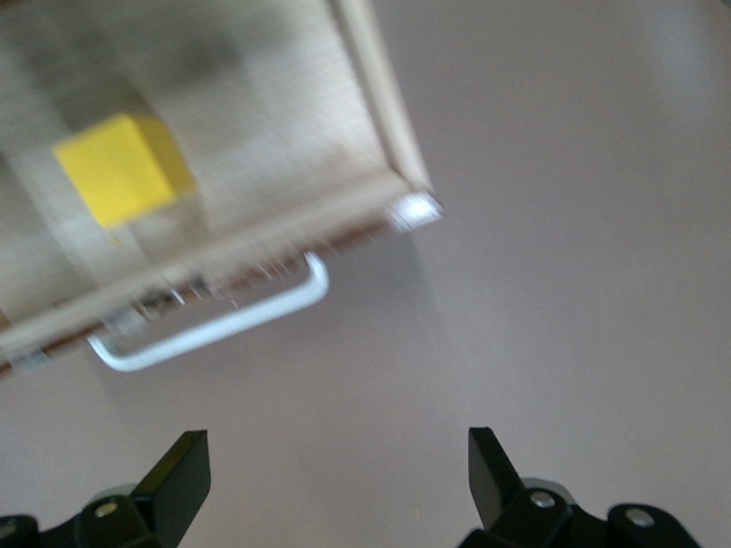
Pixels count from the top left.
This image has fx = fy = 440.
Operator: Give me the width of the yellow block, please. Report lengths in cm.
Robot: 6.5 cm
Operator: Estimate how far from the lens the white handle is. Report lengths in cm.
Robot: 44.2 cm
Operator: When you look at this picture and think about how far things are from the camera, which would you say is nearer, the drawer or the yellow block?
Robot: the yellow block
